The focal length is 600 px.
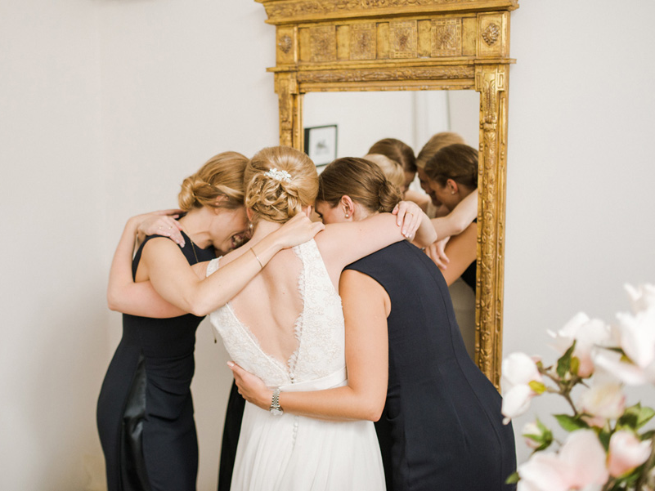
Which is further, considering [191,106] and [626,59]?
[191,106]

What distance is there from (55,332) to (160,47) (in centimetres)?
133

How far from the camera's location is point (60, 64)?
101 inches

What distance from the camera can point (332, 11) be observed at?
2.18m

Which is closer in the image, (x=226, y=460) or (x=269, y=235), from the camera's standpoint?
(x=269, y=235)

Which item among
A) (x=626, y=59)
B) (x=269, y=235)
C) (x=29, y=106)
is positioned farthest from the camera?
(x=29, y=106)

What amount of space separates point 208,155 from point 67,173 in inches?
25.2

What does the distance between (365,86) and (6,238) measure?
1527 mm

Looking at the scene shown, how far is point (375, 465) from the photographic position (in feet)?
5.48

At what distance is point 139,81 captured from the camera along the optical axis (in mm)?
2667

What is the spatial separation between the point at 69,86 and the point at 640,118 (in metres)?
2.25

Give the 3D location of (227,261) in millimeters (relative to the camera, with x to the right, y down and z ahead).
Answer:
(-267, 44, 1610)

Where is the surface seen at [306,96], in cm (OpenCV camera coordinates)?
(-8, -58, 233)

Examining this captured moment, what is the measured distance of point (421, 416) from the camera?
5.28ft

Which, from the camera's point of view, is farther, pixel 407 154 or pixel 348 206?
pixel 407 154

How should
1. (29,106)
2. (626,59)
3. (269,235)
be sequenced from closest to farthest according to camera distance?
(269,235)
(626,59)
(29,106)

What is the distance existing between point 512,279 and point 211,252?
105 centimetres

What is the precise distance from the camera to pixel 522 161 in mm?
2046

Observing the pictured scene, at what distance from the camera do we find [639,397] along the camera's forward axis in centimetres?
197

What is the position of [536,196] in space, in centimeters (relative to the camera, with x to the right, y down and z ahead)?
(70, -17, 205)

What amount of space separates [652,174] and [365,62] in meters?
1.01

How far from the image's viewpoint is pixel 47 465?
2.65 m

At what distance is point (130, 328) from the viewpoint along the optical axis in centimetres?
198
